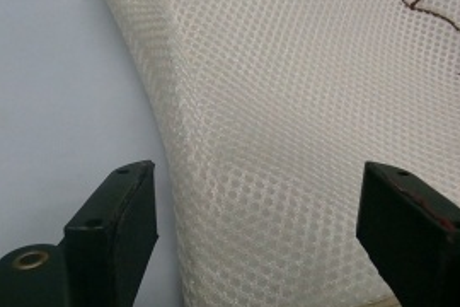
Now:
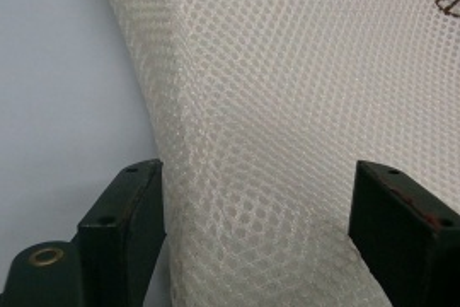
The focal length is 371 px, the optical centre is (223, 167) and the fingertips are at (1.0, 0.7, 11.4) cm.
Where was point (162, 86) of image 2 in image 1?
[162, 82]
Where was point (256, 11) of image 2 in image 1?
[239, 16]
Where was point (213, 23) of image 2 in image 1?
[203, 28]
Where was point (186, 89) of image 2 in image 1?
[182, 83]
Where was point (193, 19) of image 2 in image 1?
[186, 26]
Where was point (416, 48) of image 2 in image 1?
[386, 41]
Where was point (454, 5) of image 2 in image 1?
[418, 1]
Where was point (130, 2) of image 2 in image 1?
[132, 16]
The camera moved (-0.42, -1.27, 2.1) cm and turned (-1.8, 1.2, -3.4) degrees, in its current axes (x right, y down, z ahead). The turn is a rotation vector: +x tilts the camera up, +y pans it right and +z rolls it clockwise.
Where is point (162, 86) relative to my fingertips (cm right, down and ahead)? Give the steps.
In image 1: (162, 82)
Lens distortion: small
Corrected for the turn = (162, 82) rotated by (1.8, -1.2, 3.4) degrees = (159, 66)
Shift in y = 66 - 86 = -20 px
Pixels from centre = 66 - 167 = -101 px
Depth = (focal length × move down - pixels from centre × move ahead) / shift = (371 × (-1.27) - (-101) × 2.1) / (-20) = (-471.17 - (-212.1)) / (-20) = -259.07 / (-20) = 13.0 cm
Right of the camera = (x - centre x) × depth / focal length = (162 - 223) × 13.0 / 371 = -2.1 cm
Down from the camera = (y - centre y) × depth / focal length = (86 - 167) × 13.0 / 371 = -2.8 cm
From the fingertips = (right, down, depth) - fingertips = (-2.1, -2.8, 13.0) - (1.0, 0.7, 11.4) = (-3.1, -3.5, 1.6) cm
Would the fingertips close on that exact spot? no
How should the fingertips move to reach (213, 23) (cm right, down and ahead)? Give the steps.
In image 1: (203, 28)
Lens distortion: small
Corrected for the turn = (203, 28) rotated by (1.8, -1.2, 3.4) degrees = (204, 13)
Shift in y = 13 - 23 = -10 px
Pixels from centre = 13 - 167 = -154 px
Depth = (focal length × move down - pixels from centre × move ahead) / shift = (371 × (-1.27) - (-154) × 2.1) / (-10) = (-471.17 - (-323.4)) / (-10) = -147.77 / (-10) = 14.8 cm
Right of the camera = (x - centre x) × depth / focal length = (213 - 223) × 14.8 / 371 = -0.4 cm
Down from the camera = (y - centre y) × depth / focal length = (23 - 167) × 14.8 / 371 = -5.7 cm
From the fingertips = (right, down, depth) - fingertips = (-0.4, -5.7, 14.8) - (1.0, 0.7, 11.4) = (-1.4, -6.4, 3.4) cm
Would the fingertips close on that exact spot? no
